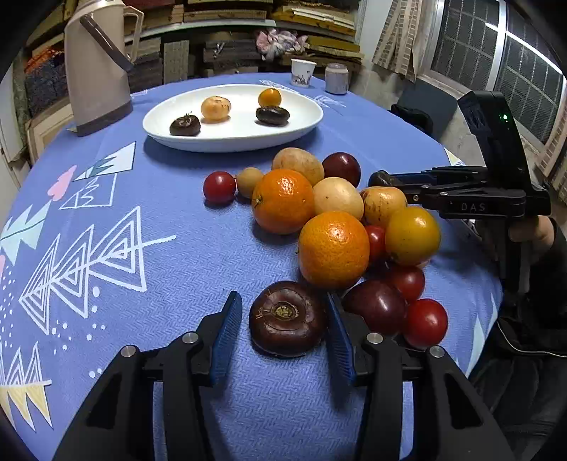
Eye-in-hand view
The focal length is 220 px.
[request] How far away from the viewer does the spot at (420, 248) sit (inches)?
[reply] 4.2 in.
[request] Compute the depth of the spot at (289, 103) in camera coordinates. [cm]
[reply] 32.5 cm.
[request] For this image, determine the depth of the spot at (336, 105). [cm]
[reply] 42.0 cm.
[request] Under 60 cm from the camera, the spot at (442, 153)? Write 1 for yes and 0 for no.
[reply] 1
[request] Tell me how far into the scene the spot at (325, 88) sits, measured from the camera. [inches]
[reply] 20.2 in.
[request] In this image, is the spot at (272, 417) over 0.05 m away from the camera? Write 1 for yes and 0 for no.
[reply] 1
